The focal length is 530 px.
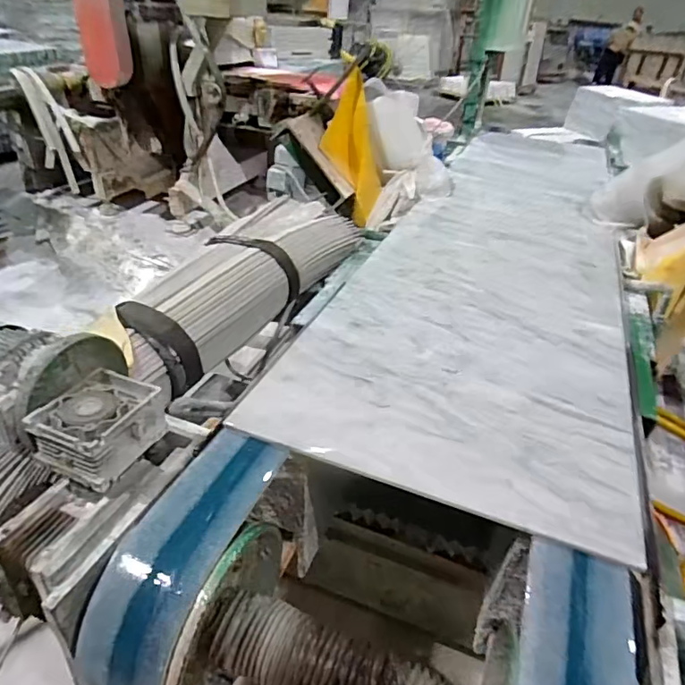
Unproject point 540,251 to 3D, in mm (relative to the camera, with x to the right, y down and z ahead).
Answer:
(535, -245, 1421)

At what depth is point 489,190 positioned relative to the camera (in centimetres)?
178.6

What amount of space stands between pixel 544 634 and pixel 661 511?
1.304 m

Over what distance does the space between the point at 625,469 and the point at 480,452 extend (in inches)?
7.98

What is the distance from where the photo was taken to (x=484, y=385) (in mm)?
906

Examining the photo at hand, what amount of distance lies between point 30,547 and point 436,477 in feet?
1.828

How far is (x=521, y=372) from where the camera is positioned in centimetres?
94.7

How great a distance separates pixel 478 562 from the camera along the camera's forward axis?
3.526 feet

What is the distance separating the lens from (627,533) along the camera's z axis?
2.206 ft

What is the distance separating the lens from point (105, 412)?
725 millimetres

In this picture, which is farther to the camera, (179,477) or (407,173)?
(407,173)

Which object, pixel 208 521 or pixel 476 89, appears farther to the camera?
pixel 476 89

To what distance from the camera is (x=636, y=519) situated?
68.4 cm

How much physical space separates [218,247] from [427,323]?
60.6 centimetres

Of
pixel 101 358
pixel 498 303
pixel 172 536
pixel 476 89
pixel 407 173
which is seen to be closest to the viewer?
pixel 172 536

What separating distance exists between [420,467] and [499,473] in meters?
0.110

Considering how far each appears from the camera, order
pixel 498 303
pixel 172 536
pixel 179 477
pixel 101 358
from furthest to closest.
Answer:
pixel 498 303 → pixel 101 358 → pixel 179 477 → pixel 172 536

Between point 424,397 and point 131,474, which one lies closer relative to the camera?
point 131,474

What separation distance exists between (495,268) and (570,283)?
0.584 feet

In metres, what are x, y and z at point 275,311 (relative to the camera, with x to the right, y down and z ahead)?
(-0.173, -0.080, 1.364)

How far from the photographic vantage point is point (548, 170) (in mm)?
2060

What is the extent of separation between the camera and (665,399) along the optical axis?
2.144 meters

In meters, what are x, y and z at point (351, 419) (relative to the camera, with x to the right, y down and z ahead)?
(0.014, 0.119, 0.812)
